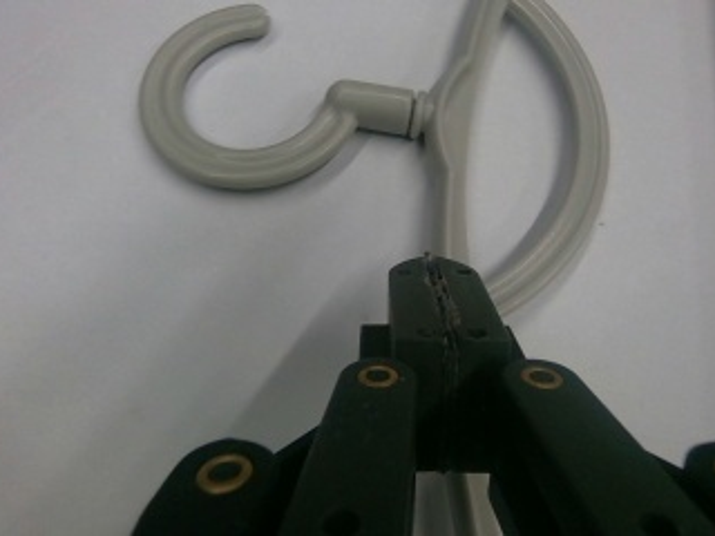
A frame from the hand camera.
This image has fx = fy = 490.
Range to the hook at <244, 168>, in inches? Answer: ~5.6 in
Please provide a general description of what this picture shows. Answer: The picture shows a black gripper above a grey plastic hanger with a curved hook, which is lying on a plain white surface.
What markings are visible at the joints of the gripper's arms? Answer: The joints are marked with brass-coloured rings.
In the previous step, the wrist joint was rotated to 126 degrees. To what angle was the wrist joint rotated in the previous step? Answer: 126 degrees
Estimate how far from the lens the point at <213, 110> is. Measure in inches. Answer: ~6.0 in
what is distance of the point at <99, 182> to the camera
Measure in inches. Answer: ~5.7 in
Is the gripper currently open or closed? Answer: The gripper is closed.
